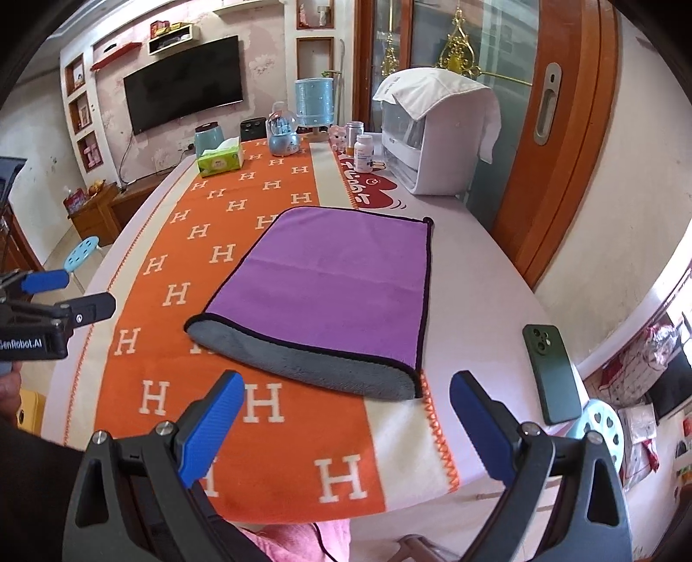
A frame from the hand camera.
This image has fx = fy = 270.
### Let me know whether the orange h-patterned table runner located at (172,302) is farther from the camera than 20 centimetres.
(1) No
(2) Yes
2

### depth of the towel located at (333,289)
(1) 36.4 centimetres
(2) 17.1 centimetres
1

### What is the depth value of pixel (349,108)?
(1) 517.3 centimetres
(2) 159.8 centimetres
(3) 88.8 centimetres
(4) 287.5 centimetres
2

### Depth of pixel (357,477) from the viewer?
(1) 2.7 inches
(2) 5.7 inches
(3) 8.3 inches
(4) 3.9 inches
3

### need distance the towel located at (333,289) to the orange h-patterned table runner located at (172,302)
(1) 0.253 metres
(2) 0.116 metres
1

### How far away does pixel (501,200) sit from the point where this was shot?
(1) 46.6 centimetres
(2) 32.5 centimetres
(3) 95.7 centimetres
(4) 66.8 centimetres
1

